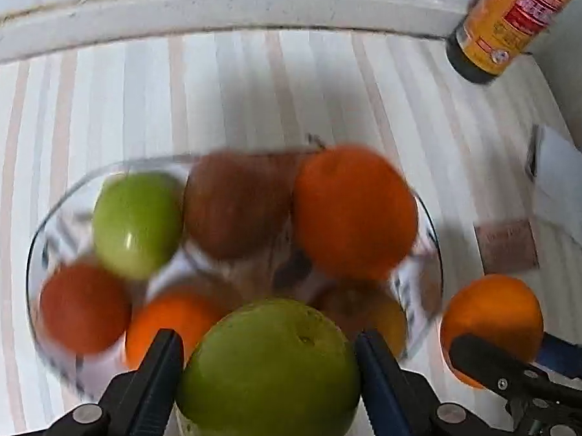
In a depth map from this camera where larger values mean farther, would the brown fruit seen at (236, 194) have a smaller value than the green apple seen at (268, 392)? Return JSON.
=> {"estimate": "no"}
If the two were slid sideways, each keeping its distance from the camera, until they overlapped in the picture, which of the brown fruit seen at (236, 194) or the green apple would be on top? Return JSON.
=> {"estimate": "the green apple"}
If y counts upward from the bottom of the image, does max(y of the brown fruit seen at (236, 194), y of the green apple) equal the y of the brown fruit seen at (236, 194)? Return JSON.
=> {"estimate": "yes"}
